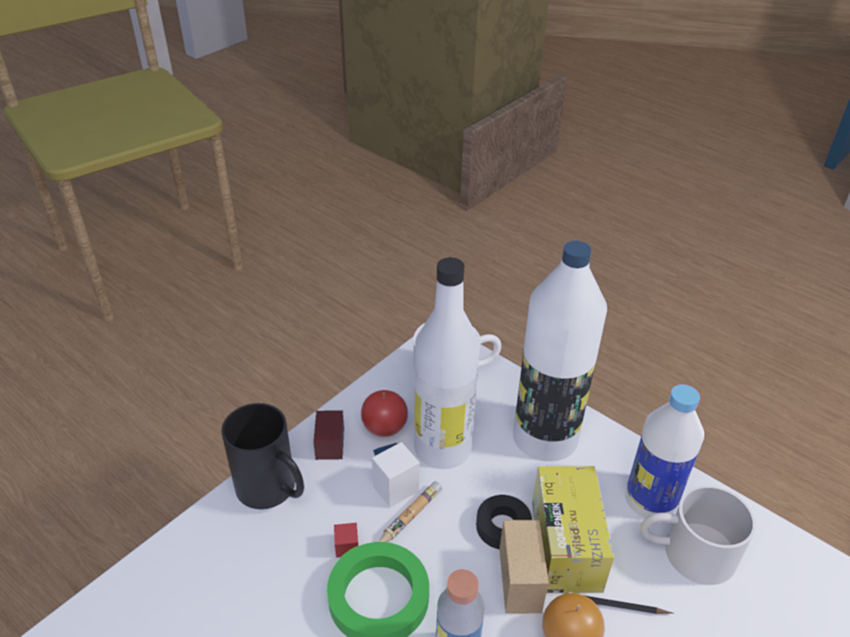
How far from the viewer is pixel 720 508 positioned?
0.948m

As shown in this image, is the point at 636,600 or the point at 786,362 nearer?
the point at 636,600

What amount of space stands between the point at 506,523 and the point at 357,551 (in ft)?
0.567

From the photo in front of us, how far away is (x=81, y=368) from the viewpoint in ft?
6.617

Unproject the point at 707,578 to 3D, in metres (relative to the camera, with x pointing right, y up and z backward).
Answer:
(0.319, -0.294, -0.913)

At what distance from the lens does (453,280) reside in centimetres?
86.4

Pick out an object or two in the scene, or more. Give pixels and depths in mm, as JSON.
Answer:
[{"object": "mug", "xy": [265, 465], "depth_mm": 938}]

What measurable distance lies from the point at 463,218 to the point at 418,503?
5.405 ft

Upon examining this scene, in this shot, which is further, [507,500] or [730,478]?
[730,478]

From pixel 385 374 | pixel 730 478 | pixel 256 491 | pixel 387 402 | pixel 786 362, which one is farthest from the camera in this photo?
pixel 786 362

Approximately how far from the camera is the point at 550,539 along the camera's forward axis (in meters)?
0.879

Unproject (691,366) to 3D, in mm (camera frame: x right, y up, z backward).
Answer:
(675, -121, -2052)

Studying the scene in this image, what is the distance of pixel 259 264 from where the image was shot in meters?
2.345

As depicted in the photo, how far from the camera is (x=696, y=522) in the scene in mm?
977

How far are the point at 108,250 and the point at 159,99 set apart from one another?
518 millimetres

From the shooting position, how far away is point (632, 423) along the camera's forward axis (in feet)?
6.249

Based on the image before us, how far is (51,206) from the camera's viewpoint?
228.4cm

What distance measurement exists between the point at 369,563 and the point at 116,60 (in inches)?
120.03
